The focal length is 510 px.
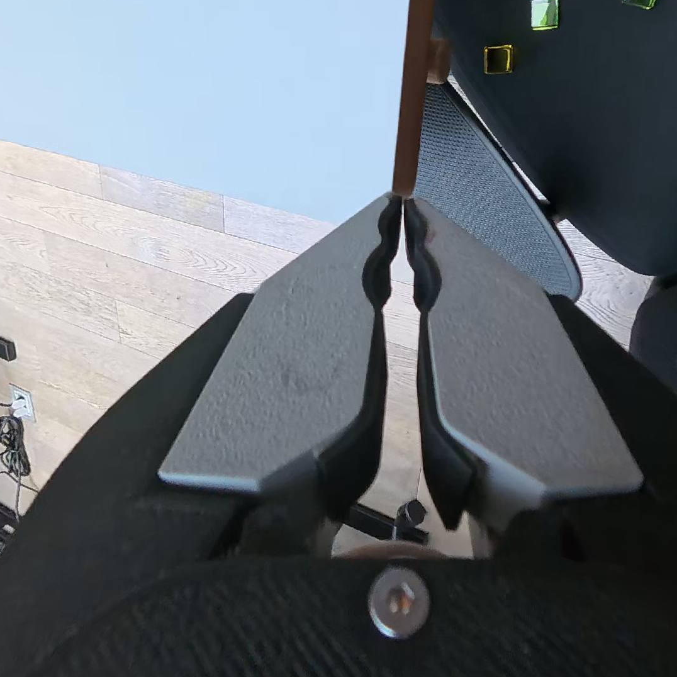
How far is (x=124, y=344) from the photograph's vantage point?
1815 mm

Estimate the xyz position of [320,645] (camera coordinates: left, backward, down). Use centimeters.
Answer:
(0.1, -5.3, 2.7)

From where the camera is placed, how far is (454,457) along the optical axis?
0.073 m

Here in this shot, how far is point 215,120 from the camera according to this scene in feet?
0.928

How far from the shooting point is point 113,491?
0.237 ft

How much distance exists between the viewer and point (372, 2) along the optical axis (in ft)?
0.683

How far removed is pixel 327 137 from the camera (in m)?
0.251

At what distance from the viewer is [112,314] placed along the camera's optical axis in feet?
5.847

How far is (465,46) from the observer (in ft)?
1.472

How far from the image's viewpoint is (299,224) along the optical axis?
124.4 cm

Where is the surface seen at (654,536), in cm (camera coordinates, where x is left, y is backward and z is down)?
(-3.7, -6.0, 2.2)

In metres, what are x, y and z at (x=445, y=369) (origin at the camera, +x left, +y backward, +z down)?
(-0.018, -0.081, 0.004)
